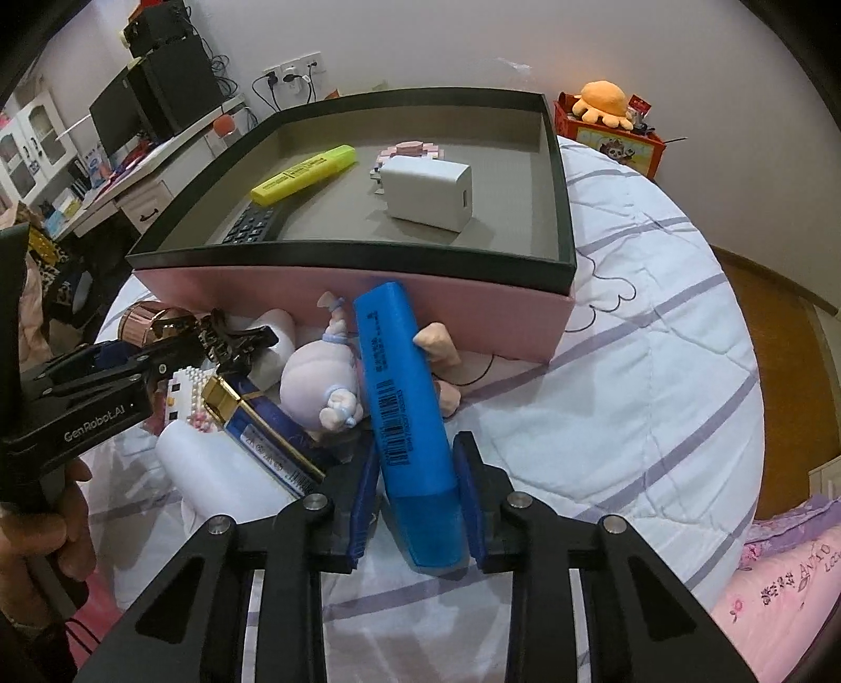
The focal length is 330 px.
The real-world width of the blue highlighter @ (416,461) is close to 2.3 centimeters.
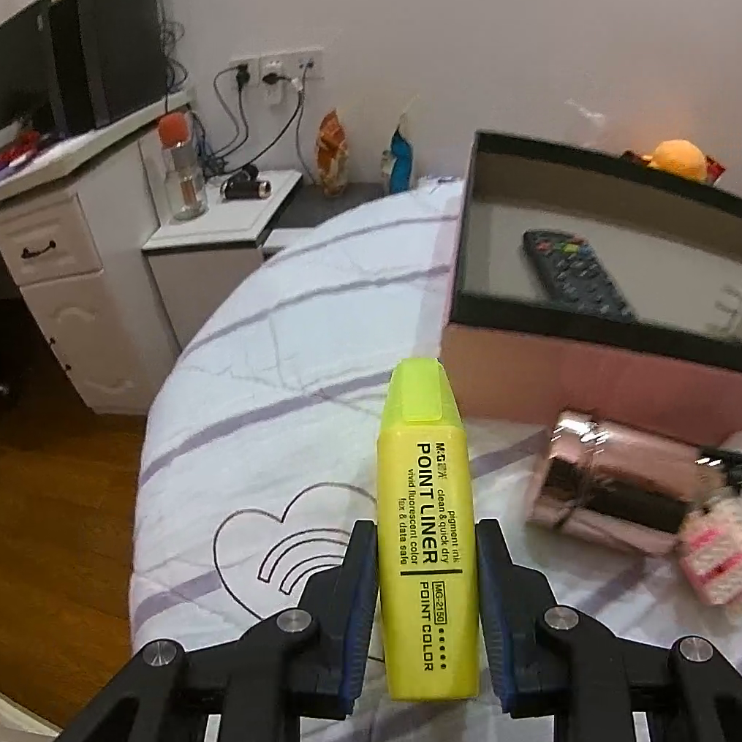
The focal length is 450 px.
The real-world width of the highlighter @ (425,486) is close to 2.4 centimeters.
